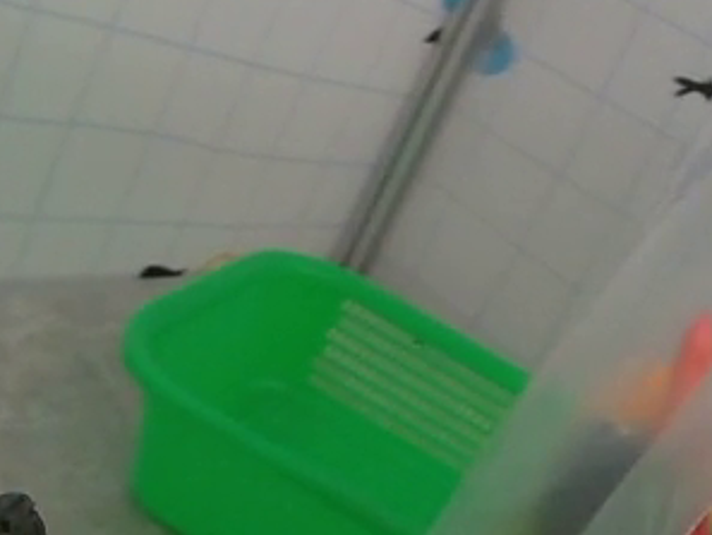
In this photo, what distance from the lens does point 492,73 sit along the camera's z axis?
922 mm

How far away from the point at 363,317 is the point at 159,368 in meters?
0.236

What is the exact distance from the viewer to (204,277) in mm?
587

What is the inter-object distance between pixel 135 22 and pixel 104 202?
0.492 feet

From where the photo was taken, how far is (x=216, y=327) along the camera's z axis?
0.600 meters

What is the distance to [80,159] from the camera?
703 millimetres

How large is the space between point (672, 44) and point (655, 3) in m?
0.041

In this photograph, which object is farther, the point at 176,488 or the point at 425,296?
the point at 425,296

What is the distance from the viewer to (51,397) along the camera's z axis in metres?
0.589

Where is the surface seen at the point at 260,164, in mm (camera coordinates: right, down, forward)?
(-85, -93, 848)

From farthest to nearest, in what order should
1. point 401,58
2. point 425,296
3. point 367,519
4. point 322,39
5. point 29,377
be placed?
point 425,296
point 401,58
point 322,39
point 29,377
point 367,519

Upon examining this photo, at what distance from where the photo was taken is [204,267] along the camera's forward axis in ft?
2.864

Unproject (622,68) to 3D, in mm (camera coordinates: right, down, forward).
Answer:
(244, -182, 841)

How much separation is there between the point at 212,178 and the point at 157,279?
0.097 metres

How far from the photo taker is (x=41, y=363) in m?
0.615

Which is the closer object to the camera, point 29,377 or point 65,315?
point 29,377

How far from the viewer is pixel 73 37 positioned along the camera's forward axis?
2.097 ft

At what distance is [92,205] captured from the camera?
73.6 centimetres

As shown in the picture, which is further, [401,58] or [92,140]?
[401,58]

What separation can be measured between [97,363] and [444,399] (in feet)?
0.795

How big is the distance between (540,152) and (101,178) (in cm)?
40.8

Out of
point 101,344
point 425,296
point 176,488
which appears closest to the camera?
point 176,488

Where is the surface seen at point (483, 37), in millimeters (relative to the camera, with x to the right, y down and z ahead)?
(126, -229, 918)
